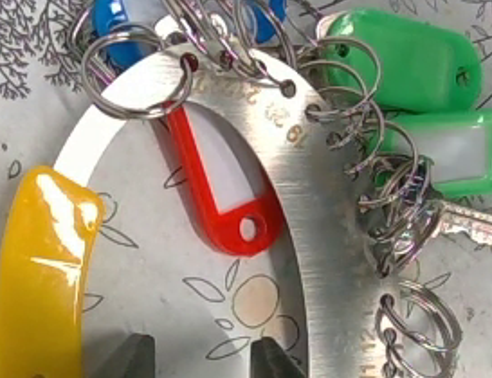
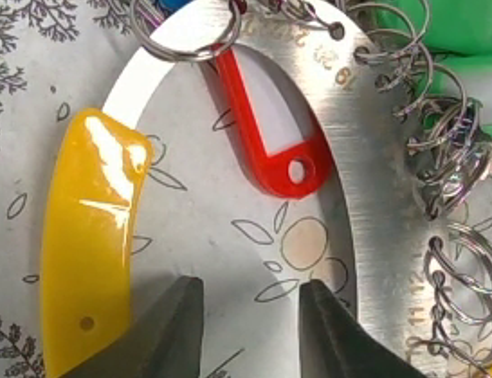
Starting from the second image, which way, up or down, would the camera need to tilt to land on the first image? up
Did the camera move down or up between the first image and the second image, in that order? down
